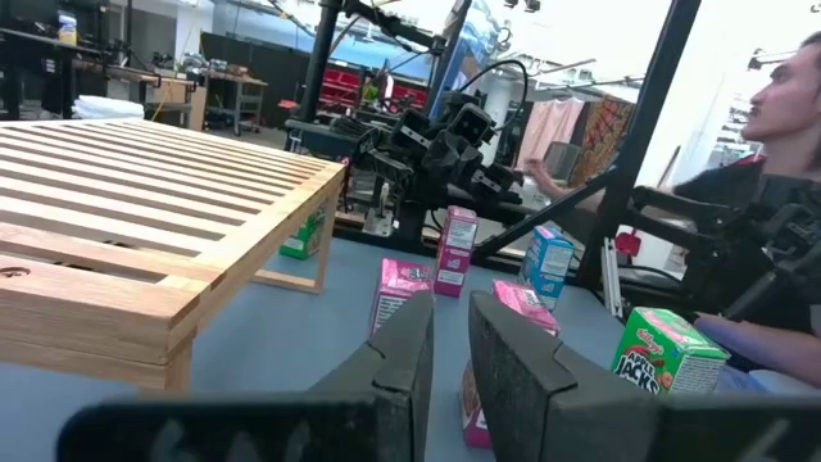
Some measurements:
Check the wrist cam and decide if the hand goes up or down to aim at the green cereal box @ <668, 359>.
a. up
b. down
b
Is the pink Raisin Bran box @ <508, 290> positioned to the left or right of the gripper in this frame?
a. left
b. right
b
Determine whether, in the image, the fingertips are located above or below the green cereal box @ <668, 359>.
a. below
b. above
b
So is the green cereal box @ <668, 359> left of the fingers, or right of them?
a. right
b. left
a
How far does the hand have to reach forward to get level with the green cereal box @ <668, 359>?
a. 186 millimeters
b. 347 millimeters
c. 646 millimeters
a
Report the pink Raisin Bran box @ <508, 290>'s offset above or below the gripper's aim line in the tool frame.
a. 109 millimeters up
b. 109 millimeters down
b
